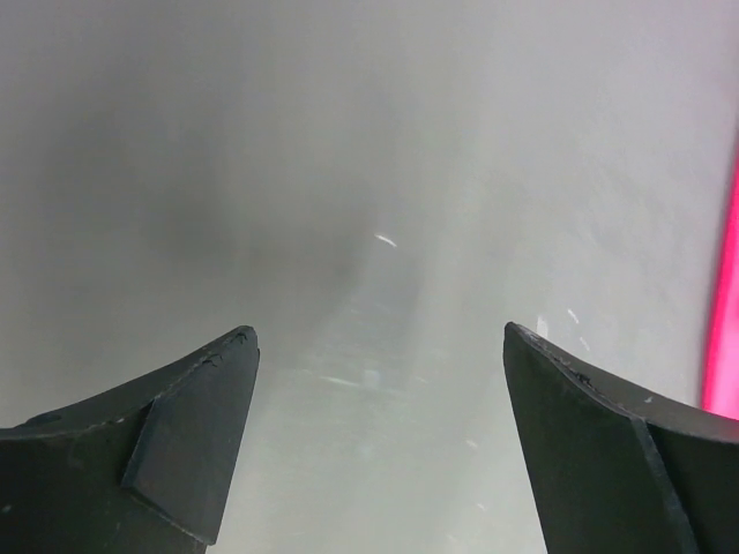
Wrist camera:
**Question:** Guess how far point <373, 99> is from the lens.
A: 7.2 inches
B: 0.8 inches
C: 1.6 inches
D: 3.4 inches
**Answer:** A

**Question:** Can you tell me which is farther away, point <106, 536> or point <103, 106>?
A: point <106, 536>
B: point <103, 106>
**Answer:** B

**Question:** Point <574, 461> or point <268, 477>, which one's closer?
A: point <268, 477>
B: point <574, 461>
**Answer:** B

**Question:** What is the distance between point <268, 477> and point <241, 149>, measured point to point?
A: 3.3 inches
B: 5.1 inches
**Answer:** B

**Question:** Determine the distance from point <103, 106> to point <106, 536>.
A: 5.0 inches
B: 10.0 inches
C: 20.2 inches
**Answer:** A

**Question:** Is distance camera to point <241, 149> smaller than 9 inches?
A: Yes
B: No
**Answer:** A

